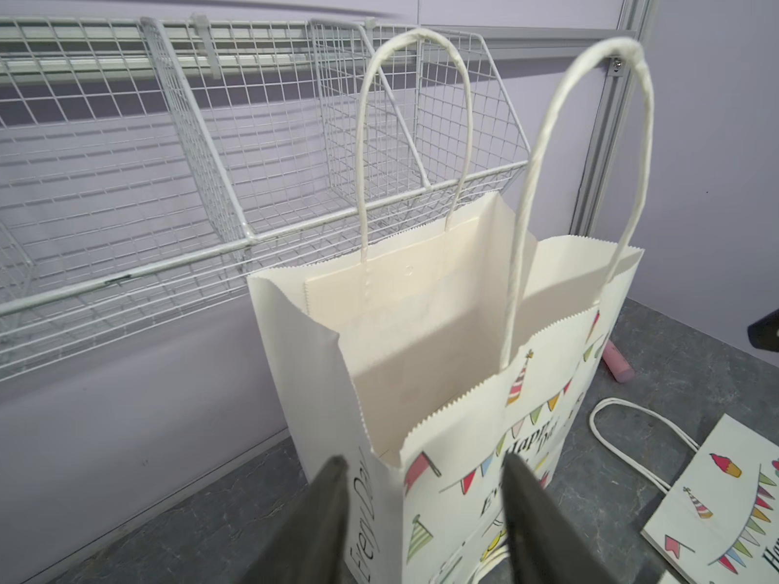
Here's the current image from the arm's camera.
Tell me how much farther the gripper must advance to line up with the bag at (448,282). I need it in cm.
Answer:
18.1
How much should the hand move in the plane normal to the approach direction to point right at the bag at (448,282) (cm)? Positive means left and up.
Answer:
-2.5, -3.1
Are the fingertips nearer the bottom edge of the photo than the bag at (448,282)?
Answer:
yes
